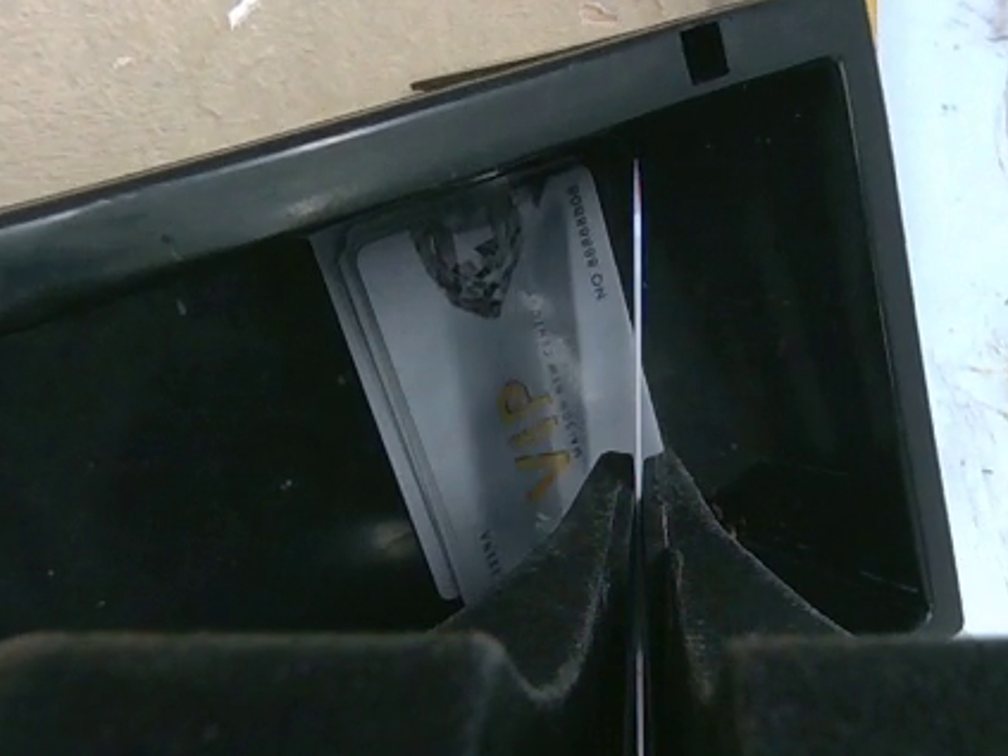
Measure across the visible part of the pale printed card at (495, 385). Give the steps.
Physical span ~ 5.6 cm
Opposite edges: (383, 421), (630, 342)
Apparent span = sqrt((630 - 383)**2 + (421 - 342)**2) = 259 px
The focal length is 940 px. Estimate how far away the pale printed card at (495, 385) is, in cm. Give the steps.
Distance = focal length * physical span / apparent span = 940 * 5.6 / 259 = 20.3 cm
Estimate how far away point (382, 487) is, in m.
0.182
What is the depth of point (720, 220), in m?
0.174
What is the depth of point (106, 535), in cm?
15.4
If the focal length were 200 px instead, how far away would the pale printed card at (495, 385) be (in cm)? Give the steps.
Distance = focal length * physical span / apparent span = 200 * 5.6 / 259 = 4.3 cm
